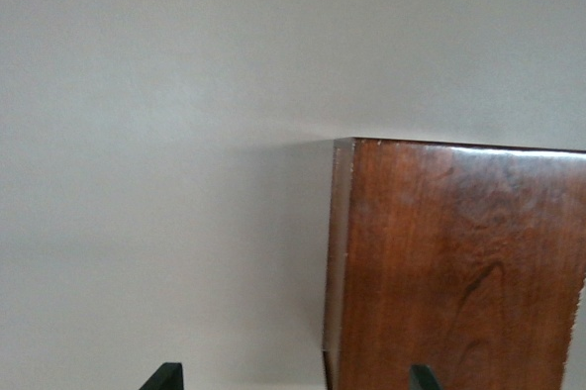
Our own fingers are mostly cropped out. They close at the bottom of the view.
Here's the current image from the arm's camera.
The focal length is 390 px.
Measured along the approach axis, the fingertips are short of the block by 23 cm.
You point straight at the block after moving 15 cm right and 4 cm up.
